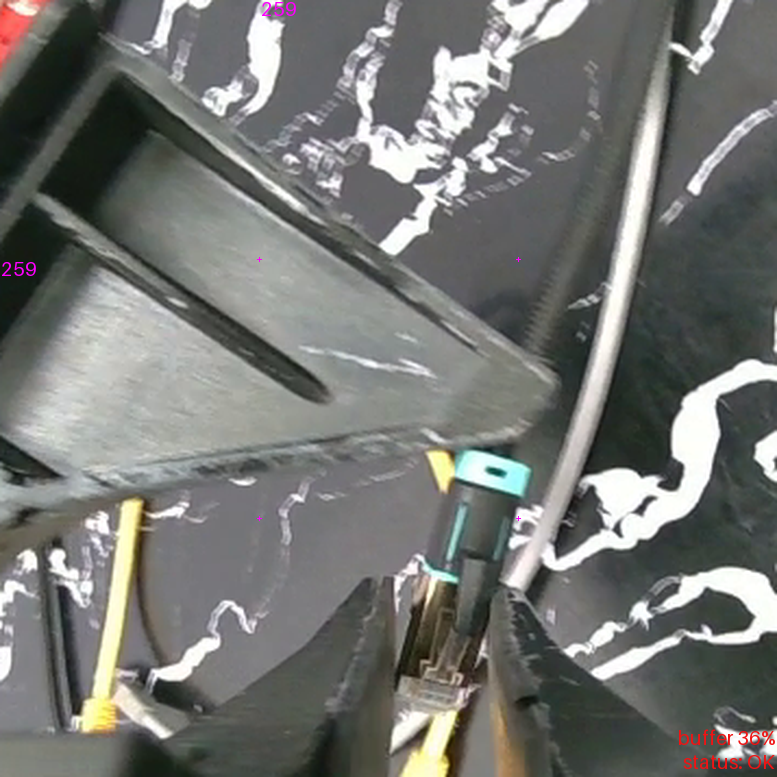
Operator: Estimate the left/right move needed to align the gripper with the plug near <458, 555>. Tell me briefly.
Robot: Measured left/right from the fingertips, the plug near <458, 555> sits 0.2 centimeters right.
